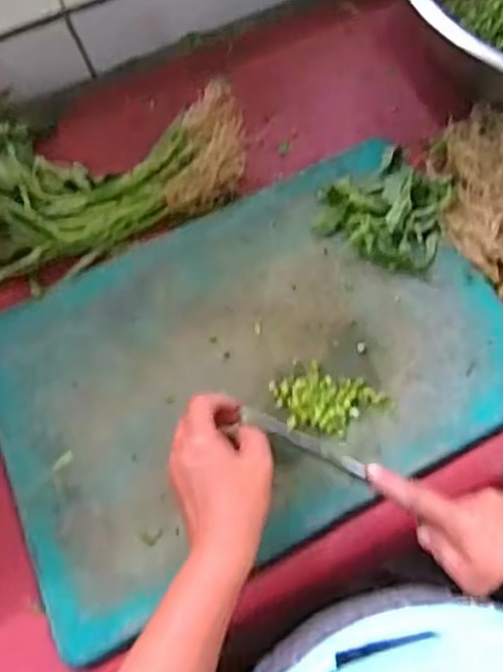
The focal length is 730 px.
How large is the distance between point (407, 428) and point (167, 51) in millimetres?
476

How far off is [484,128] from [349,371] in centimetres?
27.2

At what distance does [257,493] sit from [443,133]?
1.282 feet

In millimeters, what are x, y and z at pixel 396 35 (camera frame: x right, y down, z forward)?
(156, -324, 728)

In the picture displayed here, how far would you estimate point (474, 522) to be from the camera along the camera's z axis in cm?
53.2

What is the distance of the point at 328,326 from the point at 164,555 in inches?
8.86

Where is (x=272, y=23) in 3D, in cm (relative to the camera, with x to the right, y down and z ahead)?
(2.2, -35.0, 76.5)

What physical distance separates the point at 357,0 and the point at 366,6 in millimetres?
13

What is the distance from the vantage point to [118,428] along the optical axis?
66.3 centimetres

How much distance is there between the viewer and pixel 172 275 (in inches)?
27.32

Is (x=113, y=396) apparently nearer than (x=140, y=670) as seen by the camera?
No

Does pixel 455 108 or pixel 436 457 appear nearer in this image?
pixel 436 457

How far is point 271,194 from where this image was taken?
2.328ft

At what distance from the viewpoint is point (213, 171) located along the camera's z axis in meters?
0.683

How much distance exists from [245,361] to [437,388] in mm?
168

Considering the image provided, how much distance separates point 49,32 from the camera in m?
0.720

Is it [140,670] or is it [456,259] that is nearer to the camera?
[140,670]

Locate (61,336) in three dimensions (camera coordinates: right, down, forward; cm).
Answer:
(-17.4, -0.6, 69.9)

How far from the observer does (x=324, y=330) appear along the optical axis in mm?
665

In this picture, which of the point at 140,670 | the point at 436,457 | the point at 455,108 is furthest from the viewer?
the point at 455,108

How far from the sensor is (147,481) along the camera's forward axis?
2.105 ft

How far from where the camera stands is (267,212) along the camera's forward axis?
0.697m

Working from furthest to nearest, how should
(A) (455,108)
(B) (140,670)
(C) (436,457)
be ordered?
(A) (455,108) > (C) (436,457) > (B) (140,670)
